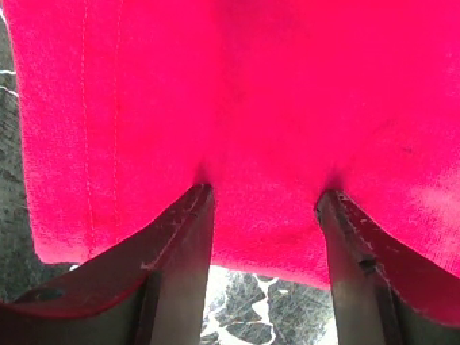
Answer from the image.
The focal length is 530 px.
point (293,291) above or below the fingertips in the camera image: below
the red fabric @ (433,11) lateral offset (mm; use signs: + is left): -38
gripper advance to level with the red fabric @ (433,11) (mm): 18
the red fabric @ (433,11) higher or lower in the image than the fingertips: higher
